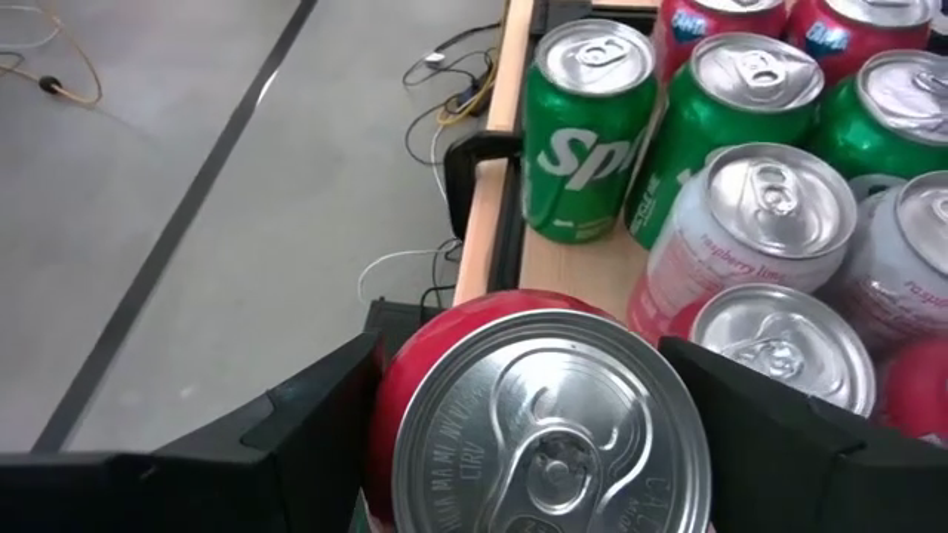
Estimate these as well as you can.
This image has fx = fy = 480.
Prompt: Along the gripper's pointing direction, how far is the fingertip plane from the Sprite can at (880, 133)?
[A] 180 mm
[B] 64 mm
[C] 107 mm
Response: C

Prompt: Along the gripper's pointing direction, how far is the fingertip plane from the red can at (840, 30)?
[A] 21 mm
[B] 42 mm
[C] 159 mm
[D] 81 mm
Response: C

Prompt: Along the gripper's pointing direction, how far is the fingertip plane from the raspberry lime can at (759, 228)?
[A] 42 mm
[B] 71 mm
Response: B

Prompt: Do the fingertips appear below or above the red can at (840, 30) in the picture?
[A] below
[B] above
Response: A

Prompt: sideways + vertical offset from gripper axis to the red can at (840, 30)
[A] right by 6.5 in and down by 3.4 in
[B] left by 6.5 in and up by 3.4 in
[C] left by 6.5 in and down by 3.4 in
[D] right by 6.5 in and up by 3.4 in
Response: D

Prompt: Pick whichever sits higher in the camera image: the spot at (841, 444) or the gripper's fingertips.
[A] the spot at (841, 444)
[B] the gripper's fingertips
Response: B

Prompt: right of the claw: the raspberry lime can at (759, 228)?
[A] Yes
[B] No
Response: A

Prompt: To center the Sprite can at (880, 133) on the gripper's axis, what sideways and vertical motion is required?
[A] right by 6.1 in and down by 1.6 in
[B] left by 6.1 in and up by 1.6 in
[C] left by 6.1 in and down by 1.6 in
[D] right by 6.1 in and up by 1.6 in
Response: D

